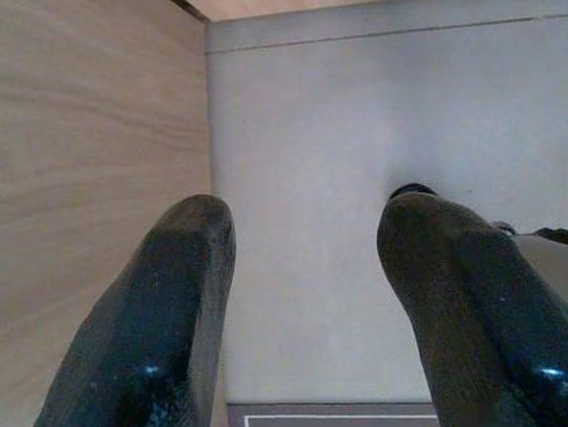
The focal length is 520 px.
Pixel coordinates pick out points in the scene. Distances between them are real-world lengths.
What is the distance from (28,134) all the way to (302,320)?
0.451m

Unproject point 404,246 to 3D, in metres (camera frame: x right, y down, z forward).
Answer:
(0.021, 0.006, 0.092)

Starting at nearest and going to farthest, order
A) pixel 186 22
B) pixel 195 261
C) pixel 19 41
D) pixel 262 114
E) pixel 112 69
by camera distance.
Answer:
pixel 195 261 → pixel 19 41 → pixel 112 69 → pixel 186 22 → pixel 262 114

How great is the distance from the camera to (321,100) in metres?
0.664

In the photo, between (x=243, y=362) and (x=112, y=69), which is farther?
(x=243, y=362)

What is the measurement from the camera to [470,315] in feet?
0.216

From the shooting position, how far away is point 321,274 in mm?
686

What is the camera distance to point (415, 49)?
2.093 feet

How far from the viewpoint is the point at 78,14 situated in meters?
0.392

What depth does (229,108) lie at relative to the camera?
2.253 ft

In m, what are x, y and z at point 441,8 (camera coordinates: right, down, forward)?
(0.195, -0.254, 0.627)

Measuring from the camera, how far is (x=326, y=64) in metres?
0.659

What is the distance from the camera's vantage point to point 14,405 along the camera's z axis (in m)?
0.328

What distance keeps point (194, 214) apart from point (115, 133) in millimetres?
392

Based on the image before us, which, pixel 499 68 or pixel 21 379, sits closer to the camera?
pixel 21 379

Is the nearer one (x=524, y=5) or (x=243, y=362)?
(x=524, y=5)

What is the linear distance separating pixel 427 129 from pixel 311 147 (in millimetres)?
147

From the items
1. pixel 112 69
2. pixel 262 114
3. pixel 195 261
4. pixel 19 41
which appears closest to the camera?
pixel 195 261

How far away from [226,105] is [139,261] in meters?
0.638

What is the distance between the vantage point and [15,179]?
0.329 metres

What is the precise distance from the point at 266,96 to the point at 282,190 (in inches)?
4.95

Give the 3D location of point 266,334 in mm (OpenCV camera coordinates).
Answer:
(-23, 162, 710)

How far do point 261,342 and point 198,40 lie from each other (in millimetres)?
404
